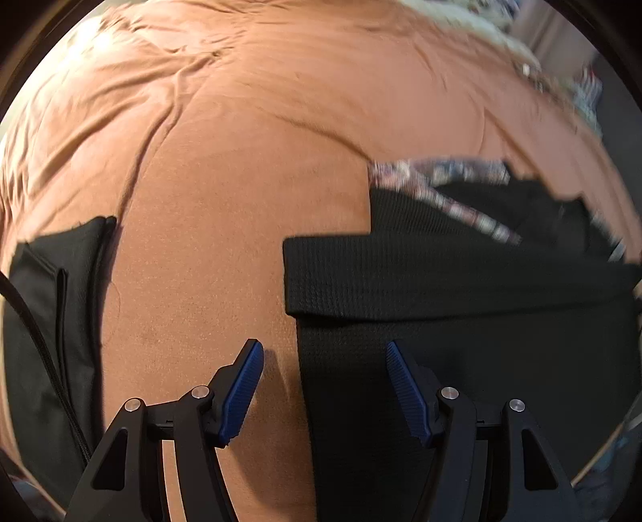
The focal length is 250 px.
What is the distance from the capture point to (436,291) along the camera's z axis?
13.4 cm

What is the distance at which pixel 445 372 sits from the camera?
123mm

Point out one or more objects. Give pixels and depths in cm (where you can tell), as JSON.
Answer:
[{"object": "orange-brown bed cover", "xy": [261, 140], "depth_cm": 18.1}, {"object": "black ribbed garment", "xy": [441, 281], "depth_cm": 13.6}, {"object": "blurred patterned fabric", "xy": [441, 172], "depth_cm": 17.2}, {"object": "black cable", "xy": [45, 355]}]

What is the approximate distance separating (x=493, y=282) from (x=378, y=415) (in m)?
0.115

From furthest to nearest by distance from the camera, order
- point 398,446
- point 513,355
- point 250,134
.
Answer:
point 250,134, point 513,355, point 398,446

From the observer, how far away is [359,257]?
0.134 meters

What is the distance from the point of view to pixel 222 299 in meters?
0.140

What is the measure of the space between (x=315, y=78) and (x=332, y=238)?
228 mm

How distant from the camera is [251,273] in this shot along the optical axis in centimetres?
14.6

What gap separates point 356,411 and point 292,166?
16.9 centimetres

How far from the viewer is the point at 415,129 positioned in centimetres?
20.1

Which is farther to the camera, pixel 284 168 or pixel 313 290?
pixel 284 168

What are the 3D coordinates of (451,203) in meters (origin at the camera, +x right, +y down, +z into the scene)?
(0.100, -0.057, 0.165)

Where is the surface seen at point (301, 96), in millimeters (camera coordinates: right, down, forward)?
(-21, -188, 206)

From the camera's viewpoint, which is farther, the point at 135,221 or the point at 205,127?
the point at 205,127

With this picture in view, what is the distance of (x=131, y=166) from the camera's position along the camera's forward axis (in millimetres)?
168

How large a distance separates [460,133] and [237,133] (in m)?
0.233

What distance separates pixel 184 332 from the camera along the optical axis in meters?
0.131
